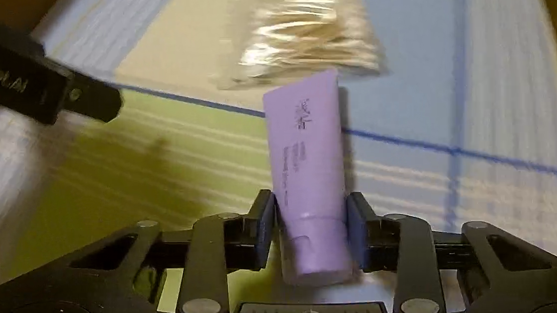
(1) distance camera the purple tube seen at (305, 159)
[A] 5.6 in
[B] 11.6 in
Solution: A
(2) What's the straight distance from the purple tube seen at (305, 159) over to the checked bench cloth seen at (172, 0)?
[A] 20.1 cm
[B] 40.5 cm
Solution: A
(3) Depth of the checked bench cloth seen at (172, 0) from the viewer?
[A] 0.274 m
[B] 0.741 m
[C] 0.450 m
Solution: A
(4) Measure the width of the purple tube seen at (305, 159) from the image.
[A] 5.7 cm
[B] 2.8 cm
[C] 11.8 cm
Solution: B
